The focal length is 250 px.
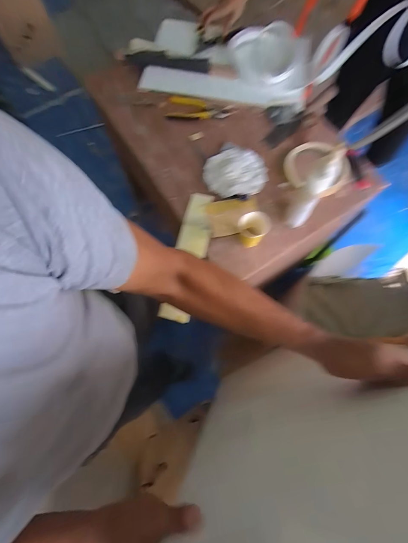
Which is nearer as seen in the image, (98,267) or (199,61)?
(98,267)

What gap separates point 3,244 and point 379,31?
43.52 inches

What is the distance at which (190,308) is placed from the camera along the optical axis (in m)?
0.367

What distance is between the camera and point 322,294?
3.560ft

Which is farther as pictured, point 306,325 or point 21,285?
point 306,325

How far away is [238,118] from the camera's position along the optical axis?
0.883 metres

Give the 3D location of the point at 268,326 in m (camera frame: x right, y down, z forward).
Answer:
(0.093, 0.079, 0.367)

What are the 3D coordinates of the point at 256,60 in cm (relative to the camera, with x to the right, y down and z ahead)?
(19.3, -78.1, 94.0)

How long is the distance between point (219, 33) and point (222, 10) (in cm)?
8.0

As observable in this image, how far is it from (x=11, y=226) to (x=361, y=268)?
64.68 inches

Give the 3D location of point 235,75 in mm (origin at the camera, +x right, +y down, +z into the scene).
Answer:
(115, -724, 941)

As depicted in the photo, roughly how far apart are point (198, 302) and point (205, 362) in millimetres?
1042

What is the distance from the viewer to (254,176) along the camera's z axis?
79.0 centimetres

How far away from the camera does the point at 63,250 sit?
0.606ft

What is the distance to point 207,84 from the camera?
96.3cm

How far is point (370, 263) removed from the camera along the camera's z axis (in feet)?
4.912

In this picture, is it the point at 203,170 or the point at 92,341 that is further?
the point at 203,170

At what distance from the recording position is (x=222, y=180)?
2.548ft

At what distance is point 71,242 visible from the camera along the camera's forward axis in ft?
0.616

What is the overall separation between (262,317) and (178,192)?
1.800 ft

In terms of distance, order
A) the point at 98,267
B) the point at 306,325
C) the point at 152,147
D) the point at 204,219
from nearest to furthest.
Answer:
the point at 98,267, the point at 306,325, the point at 204,219, the point at 152,147

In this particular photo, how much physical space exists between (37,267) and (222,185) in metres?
0.675

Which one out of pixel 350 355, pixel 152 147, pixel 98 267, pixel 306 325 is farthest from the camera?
pixel 152 147
